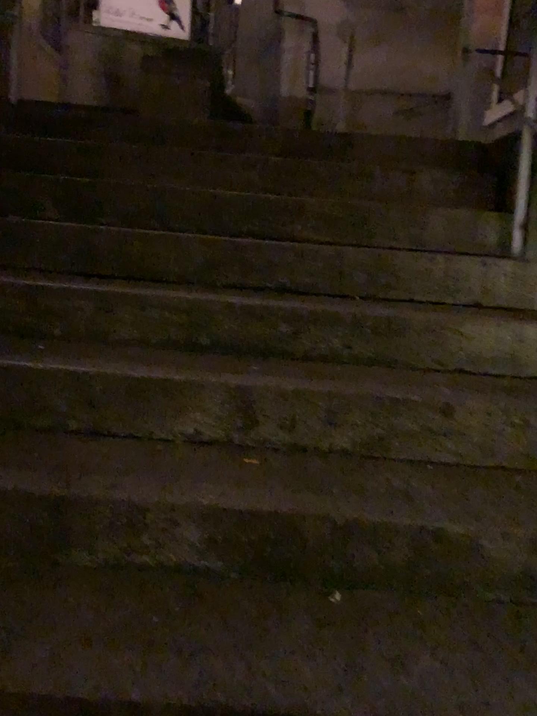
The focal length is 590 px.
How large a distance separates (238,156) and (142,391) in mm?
1581

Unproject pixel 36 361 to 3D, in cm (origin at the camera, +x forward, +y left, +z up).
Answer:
(153, 60, -3)

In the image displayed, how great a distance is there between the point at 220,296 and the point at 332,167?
1184mm

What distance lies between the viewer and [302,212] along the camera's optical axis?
2295mm

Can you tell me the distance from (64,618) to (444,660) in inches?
26.3

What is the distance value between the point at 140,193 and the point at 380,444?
1.47 meters

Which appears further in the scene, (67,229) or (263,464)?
(67,229)

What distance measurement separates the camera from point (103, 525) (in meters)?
1.19

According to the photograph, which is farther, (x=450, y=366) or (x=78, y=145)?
(x=78, y=145)

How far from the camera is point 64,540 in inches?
47.4

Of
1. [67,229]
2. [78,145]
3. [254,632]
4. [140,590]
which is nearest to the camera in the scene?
[254,632]

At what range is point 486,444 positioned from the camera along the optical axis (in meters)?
1.47

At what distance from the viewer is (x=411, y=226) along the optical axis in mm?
2338

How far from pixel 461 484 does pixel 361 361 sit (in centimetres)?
47

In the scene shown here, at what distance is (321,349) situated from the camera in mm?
1723

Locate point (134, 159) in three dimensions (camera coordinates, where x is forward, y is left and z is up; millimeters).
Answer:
(2625, 590, 844)

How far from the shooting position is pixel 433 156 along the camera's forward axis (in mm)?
2875

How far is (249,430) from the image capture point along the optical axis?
58.0 inches

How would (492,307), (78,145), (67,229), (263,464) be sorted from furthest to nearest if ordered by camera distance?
(78,145) → (67,229) → (492,307) → (263,464)

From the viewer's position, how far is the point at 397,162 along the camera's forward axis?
2.81m

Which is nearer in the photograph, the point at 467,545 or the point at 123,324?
the point at 467,545

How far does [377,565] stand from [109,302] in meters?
1.06

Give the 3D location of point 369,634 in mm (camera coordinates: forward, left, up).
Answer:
(1071, -184, -514)
